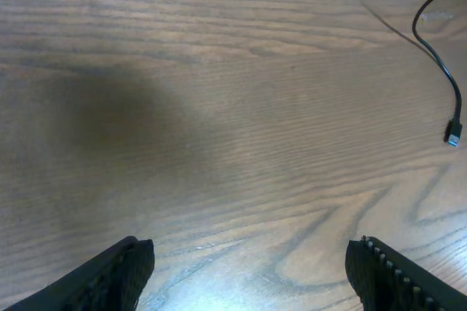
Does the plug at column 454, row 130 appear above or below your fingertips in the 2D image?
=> above
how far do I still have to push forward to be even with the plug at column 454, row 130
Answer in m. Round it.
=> 0.30
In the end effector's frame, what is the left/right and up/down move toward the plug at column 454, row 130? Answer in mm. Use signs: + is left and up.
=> -283, -77
